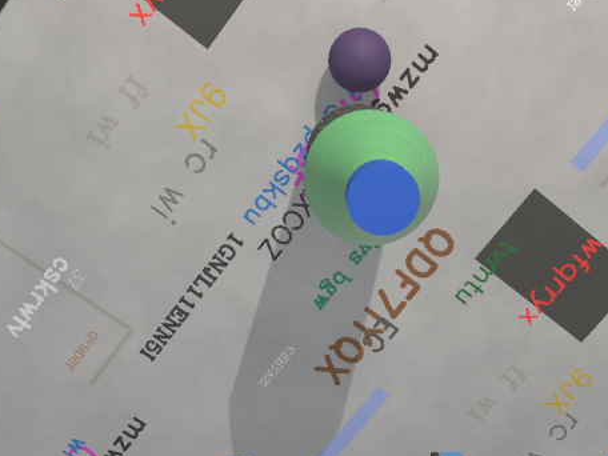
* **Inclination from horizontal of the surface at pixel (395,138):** 60 deg
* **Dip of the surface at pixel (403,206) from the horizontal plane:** 0 deg
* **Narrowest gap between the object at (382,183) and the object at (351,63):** 0.007m
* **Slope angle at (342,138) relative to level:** 60 deg
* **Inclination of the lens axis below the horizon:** 77 deg
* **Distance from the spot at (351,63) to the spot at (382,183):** 0.147m
